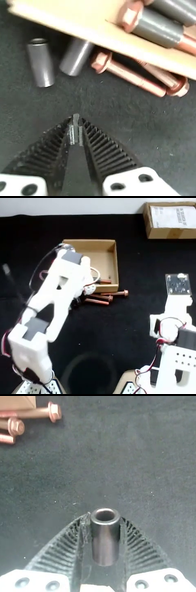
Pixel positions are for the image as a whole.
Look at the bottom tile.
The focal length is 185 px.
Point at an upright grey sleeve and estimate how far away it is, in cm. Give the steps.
Location: (105, 539)
Edges: (105, 507), (105, 566)
Span in pixels = 566 − 507 = 59 px
Real span ≈ 4.2 cm
Distance = focal length × real span ÷ span in pixels = 185 × 4.2 ÷ 59 = 13.2 cm
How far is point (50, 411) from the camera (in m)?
0.21
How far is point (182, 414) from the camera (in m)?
0.23
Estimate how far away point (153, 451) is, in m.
0.23
